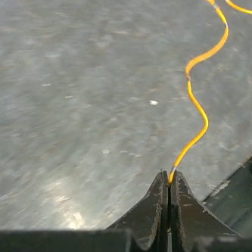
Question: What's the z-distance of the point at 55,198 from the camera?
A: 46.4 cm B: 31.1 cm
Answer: B

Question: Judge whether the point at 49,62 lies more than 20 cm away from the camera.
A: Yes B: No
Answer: A

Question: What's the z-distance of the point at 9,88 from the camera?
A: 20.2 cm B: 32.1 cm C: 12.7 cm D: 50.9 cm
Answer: B

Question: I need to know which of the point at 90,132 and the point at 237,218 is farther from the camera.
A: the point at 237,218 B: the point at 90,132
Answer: A

